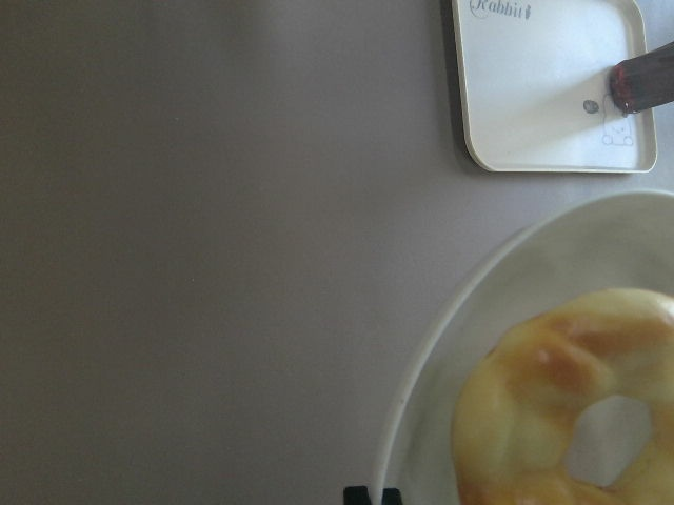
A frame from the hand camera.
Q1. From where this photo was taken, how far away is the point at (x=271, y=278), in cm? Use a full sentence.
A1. From where the picture was taken, the point at (x=271, y=278) is about 37.1cm away.

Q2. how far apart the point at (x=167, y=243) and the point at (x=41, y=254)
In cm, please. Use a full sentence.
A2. The distance from the point at (x=167, y=243) to the point at (x=41, y=254) is 7.5cm.

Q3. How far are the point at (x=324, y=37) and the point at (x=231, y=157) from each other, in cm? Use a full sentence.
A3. Measured point to point, the point at (x=324, y=37) and the point at (x=231, y=157) are 13.4cm apart.

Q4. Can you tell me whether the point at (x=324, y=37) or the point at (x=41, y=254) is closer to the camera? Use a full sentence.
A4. Between the point at (x=324, y=37) and the point at (x=41, y=254), the one closer to the camera is the point at (x=41, y=254).

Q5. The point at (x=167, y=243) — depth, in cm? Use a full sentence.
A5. As far as I can tell, the point at (x=167, y=243) is 33.7cm from the camera.

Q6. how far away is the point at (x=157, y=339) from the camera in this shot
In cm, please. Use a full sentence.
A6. The estimated depth of the point at (x=157, y=339) from the camera is 33.1cm.

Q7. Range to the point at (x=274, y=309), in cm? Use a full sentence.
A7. The point at (x=274, y=309) has a depth from the camera of 37.0cm.

